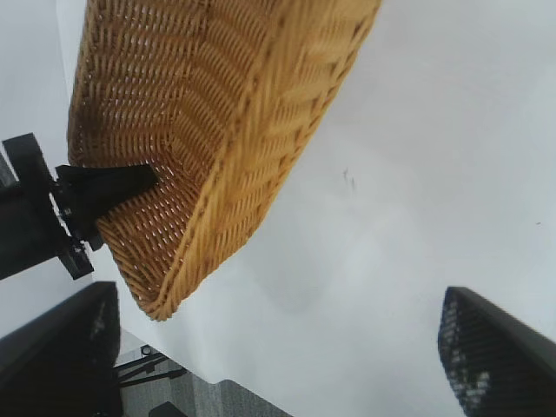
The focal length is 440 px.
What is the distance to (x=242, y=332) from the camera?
1.546ft

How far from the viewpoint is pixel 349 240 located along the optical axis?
0.339 m

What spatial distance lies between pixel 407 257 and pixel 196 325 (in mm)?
328

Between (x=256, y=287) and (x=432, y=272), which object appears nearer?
(x=432, y=272)

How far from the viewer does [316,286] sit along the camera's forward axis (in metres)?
0.375

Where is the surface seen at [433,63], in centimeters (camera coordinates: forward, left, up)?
(26.6, -9.8, 8.2)

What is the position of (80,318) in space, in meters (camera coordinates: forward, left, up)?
(0.098, 0.042, -0.026)

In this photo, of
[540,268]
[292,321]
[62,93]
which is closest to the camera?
[540,268]

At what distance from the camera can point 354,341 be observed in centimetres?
35.4

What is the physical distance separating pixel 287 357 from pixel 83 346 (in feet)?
1.138

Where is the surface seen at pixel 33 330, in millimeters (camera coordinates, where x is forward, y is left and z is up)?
(91, 48, -26)

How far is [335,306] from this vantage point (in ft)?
1.191

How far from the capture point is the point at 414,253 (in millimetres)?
298

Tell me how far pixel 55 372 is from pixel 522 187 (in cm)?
24.1

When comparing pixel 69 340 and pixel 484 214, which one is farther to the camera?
pixel 484 214

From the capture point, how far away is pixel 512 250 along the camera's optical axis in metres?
0.252

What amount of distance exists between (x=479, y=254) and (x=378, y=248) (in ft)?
0.237

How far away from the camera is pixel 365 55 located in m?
0.298

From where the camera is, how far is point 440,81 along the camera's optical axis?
26.5cm

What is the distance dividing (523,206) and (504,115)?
51 mm

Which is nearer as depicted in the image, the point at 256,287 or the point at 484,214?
the point at 484,214

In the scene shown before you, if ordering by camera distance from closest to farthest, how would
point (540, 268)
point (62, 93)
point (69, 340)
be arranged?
point (69, 340)
point (540, 268)
point (62, 93)

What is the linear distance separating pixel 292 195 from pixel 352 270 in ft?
0.264
